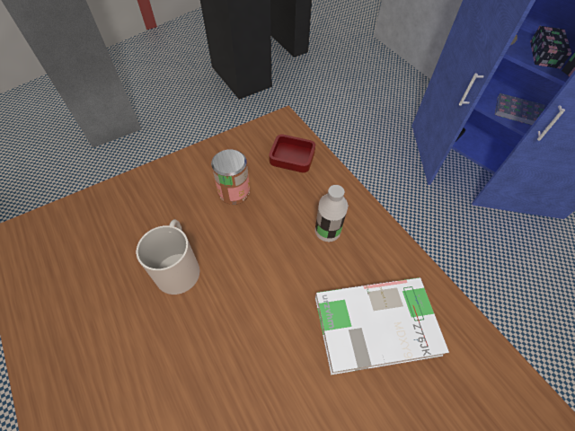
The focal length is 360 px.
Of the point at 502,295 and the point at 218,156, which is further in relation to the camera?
the point at 502,295

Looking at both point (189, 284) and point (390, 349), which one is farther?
point (189, 284)

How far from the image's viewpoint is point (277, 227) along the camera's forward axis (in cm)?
79.3

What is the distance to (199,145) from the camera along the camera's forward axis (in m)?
0.92

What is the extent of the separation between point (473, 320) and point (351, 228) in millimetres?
294

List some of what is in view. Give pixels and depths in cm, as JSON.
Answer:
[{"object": "can", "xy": [231, 176], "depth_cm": 73.7}, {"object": "tray", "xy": [292, 153], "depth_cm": 91.1}, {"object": "book", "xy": [378, 325], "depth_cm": 65.1}, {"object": "mug", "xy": [164, 254], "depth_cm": 73.0}]

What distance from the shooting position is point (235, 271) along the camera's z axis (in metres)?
0.73

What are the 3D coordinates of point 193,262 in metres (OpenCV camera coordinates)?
(-0.178, 0.089, 0.681)

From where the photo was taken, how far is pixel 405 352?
626 mm

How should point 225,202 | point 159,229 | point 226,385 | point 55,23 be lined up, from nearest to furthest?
point 226,385 < point 159,229 < point 225,202 < point 55,23

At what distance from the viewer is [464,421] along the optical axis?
59.5cm

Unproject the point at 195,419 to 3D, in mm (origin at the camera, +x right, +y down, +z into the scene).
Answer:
(-151, 335, 589)

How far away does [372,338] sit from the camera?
0.64 metres

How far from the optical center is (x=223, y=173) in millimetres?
735

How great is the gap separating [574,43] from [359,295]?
62.26 inches

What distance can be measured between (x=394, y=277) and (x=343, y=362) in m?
0.21

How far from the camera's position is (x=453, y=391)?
62.0 centimetres

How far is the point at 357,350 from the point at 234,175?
408 millimetres
